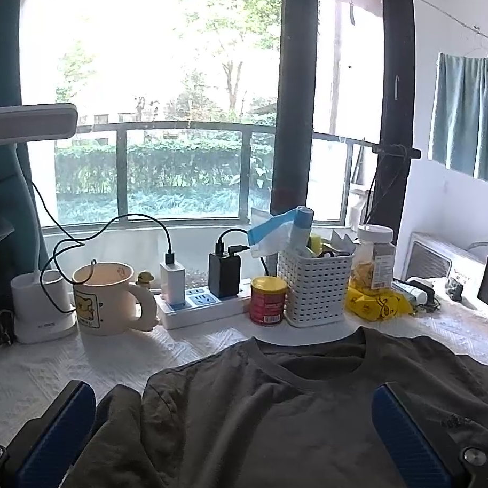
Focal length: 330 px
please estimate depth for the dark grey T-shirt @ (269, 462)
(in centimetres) 27.0 cm.
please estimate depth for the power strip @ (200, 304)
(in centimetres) 50.7 cm.
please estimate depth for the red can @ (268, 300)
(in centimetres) 49.1 cm.
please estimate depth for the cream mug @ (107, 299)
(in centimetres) 43.5 cm.
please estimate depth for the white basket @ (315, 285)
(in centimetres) 47.8 cm.
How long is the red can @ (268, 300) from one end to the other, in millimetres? 76 mm.
